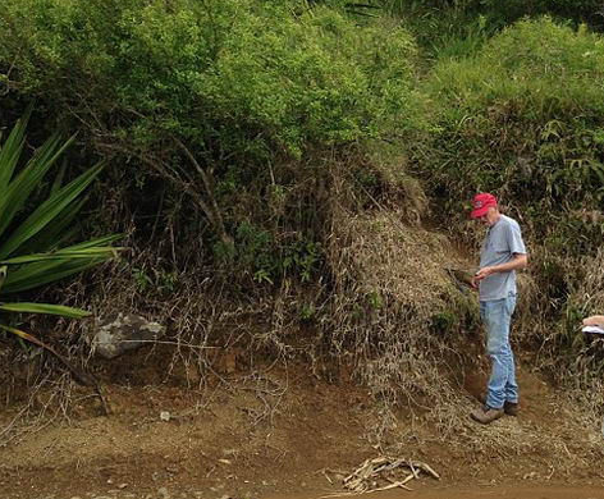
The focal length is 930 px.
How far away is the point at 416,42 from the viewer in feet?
34.5

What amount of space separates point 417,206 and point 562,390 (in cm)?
201

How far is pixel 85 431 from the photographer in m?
6.31

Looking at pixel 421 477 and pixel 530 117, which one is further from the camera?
pixel 530 117

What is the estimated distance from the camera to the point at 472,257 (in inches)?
315

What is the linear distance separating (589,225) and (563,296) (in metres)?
0.67

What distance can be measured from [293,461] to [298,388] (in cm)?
70

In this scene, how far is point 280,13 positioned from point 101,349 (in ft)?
9.08

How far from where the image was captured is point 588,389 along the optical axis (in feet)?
23.3

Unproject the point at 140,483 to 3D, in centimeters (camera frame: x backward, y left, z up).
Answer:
(-592, 102, -148)

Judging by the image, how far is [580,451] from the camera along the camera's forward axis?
6.49 m

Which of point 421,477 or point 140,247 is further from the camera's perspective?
point 140,247

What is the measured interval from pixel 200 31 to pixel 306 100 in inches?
33.0

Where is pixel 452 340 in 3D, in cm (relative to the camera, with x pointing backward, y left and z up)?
(-716, -117, -71)

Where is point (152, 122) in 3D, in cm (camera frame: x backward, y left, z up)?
(-653, 104, 89)

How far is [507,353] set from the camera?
662cm

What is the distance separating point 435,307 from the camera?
709cm

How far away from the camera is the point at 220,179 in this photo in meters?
7.18

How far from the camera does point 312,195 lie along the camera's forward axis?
286 inches

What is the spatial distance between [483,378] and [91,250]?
307 centimetres
